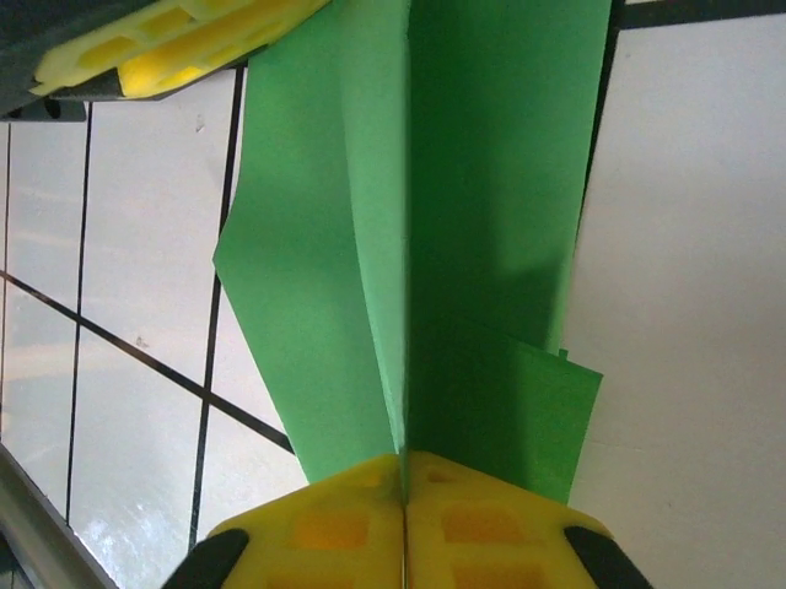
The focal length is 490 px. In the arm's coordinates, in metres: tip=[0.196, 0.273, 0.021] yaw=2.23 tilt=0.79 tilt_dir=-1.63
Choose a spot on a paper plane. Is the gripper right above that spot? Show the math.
Paper plane: at (369, 246)
Spot straight below the gripper: (434, 463)
Offset right in the picture ≈ -0.012 m
Offset up in the picture ≈ 0.046 m
Picture right, in the arm's axes = (cos(yaw), sin(yaw)) = (cos(2.23), sin(2.23)) = (-0.612, 0.790)
Picture up, in the arm's axes = (-sin(yaw), cos(yaw)) = (-0.790, -0.612)
Move = offset right × picture right + offset up × picture up = -0.012 × (-0.612, 0.790) + 0.046 × (-0.790, -0.612) = (-0.029, -0.038) m
New position = tip + move = (0.196, 0.273) + (-0.029, -0.038) = (0.167, 0.235) m
Distance to move = √((-0.029)² + (-0.038)²) = 0.048 m
Lined up (within 0.02 m)? 0.048 ≥ 0.02, so no
